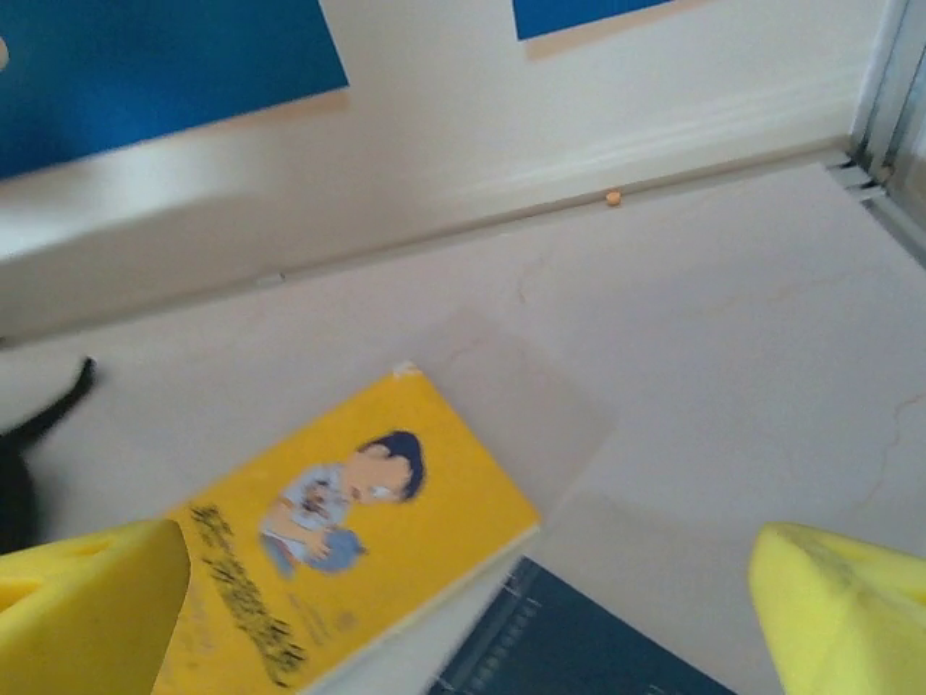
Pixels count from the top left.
In the wrist camera view, aligning the jaws with the dark blue notebook at pixel [541, 640] takes a move of three centimetres right and fifteen centimetres down.
For alignment with the yellow book at pixel [371, 513], the direction of travel is left.
Measured along the approach axis, the fingertips are short of the dark blue notebook at pixel [541, 640] by nine centimetres.
